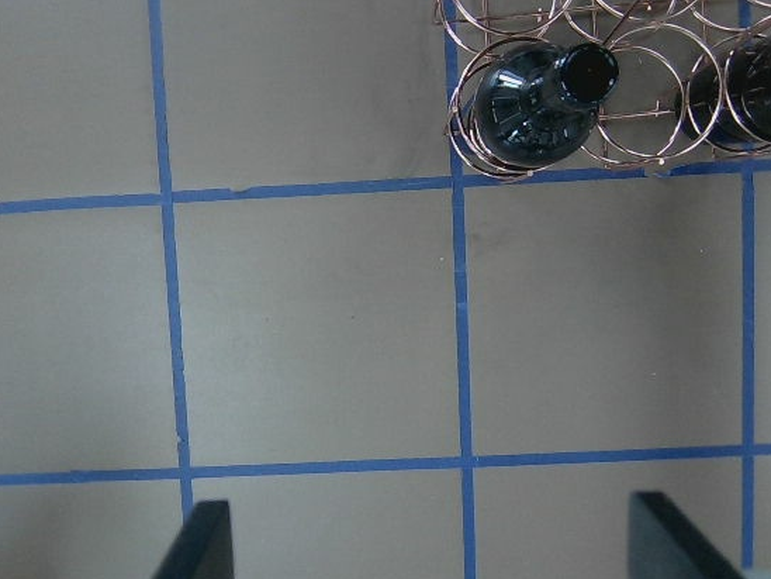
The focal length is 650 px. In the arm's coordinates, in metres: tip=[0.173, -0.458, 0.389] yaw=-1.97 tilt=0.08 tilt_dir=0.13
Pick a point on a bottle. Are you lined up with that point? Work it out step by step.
Bottle: at (538, 96)
Spot straight below the gripper: (411, 325)
Offset right in the image ≈ 0.066 m
Offset up in the image ≈ 0.142 m
Image right, in the arm's axes = (cos(yaw), sin(yaw)) = (cos(-1.97), sin(-1.97)) = (-0.389, -0.921)
Image up, in the arm's axes = (-sin(yaw), cos(yaw)) = (0.921, -0.389)
Move = offset right * image right + offset up * image up = 0.066 * (-0.389, -0.921) + 0.142 * (0.921, -0.389) = (0.105, -0.116) m
Goal = tip + move = (0.173, -0.458) + (0.105, -0.116) = (0.278, -0.574) m
Length of the move = sqrt(0.105^2 + (-0.116)^2) = 0.156 m
Lined up (within 0.02 m)? 0.156 >= 0.02, so no
